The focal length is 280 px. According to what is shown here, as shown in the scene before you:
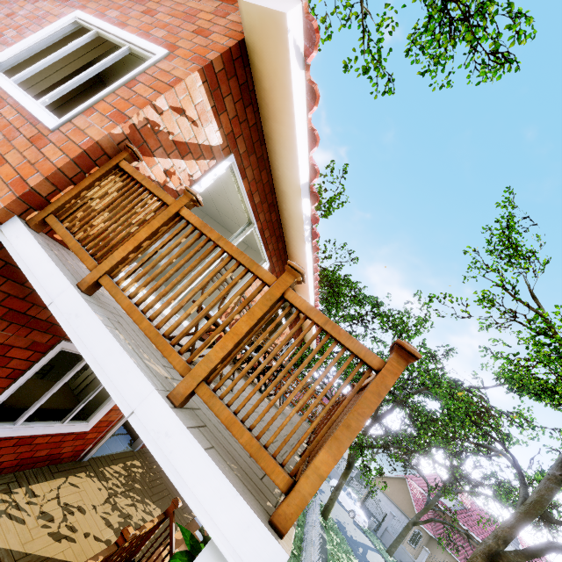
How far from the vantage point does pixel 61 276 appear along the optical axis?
77.7 inches

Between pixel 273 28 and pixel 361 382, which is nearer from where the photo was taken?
pixel 361 382

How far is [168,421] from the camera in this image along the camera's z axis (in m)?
1.48

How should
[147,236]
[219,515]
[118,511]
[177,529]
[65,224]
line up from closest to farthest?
[219,515] → [147,236] → [65,224] → [118,511] → [177,529]

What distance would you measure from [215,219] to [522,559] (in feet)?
44.3

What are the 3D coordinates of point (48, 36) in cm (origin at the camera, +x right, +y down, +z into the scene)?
(-288, -303, 348)

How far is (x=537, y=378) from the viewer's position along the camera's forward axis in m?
12.6

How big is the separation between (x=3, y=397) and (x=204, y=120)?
150 inches

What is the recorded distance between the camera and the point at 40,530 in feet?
12.1

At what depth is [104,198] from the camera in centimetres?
237

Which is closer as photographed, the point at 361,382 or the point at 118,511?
the point at 361,382

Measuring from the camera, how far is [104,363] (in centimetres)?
166

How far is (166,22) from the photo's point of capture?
10.6 ft

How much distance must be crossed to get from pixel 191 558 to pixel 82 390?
3.64 metres

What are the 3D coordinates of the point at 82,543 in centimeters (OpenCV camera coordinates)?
(-281, 370, 397)

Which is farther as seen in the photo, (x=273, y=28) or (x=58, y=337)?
(x=58, y=337)

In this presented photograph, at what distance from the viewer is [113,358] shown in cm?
166

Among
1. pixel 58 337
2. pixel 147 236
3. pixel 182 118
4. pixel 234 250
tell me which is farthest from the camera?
pixel 58 337

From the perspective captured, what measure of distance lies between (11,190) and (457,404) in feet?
43.6

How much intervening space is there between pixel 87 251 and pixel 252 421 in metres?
2.19

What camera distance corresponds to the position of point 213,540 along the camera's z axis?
1246 mm

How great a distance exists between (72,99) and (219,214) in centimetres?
449

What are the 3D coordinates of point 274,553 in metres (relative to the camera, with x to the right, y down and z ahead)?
(-0.03, 1.16, 1.20)
